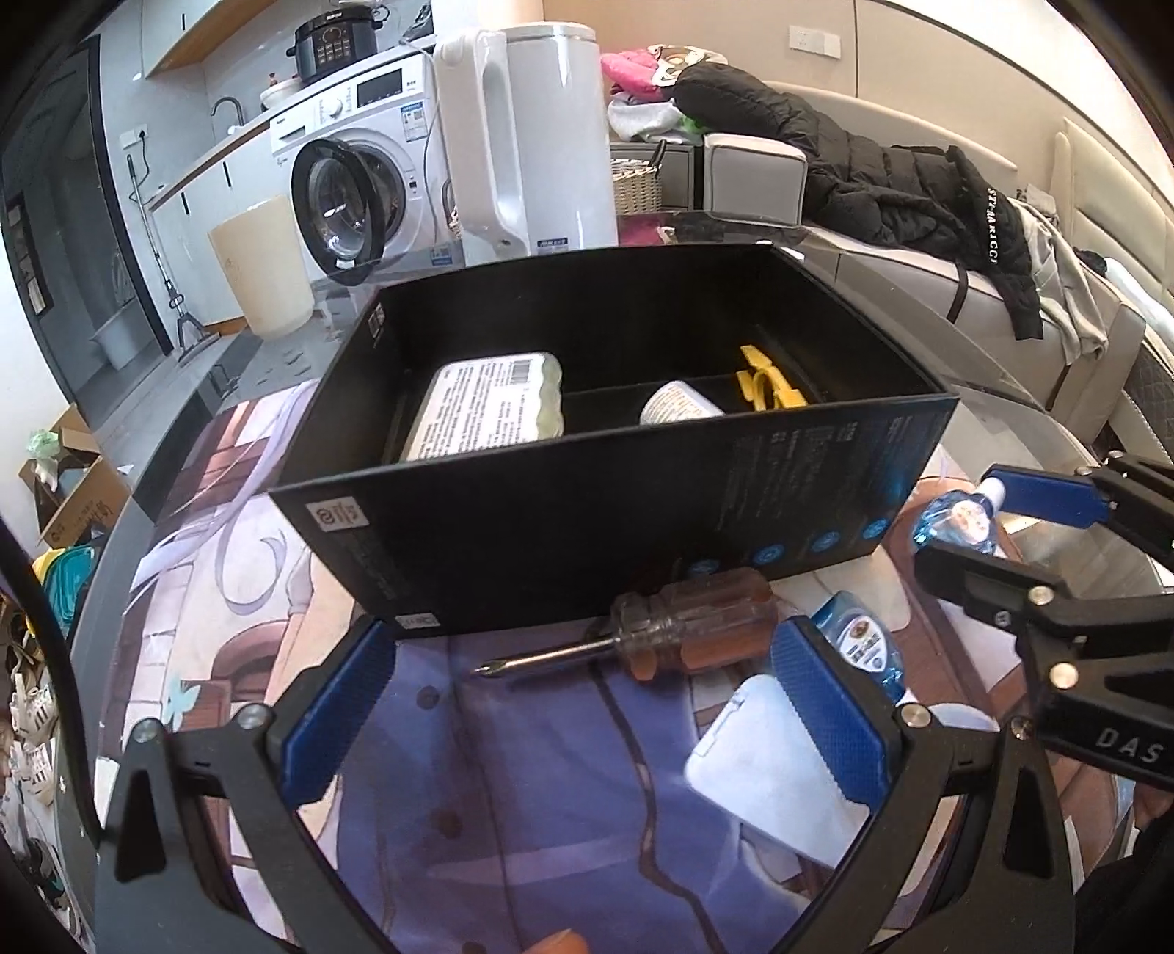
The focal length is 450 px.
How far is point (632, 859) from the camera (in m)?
0.087
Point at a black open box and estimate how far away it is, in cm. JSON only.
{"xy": [624, 507], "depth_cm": 10.0}
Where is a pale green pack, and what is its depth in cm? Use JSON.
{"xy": [489, 404], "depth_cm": 15.3}
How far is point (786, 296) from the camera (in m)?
0.165
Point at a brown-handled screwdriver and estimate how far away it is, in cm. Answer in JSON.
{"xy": [661, 632], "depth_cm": 11.2}
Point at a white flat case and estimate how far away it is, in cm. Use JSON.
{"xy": [771, 764], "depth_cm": 9.5}
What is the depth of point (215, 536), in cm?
17.0
